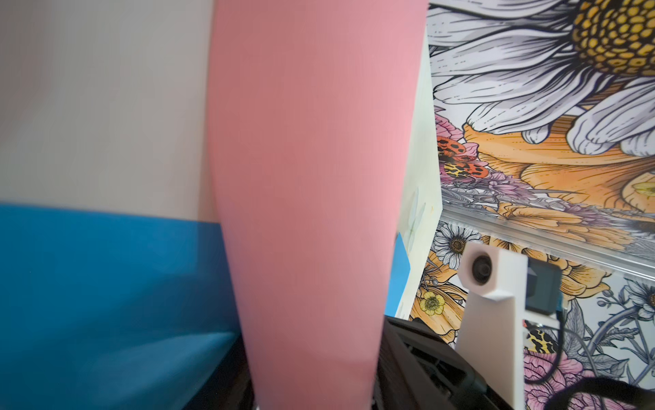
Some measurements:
The distance separating the printed butterfly from the fingertips is 38.6 centimeters.
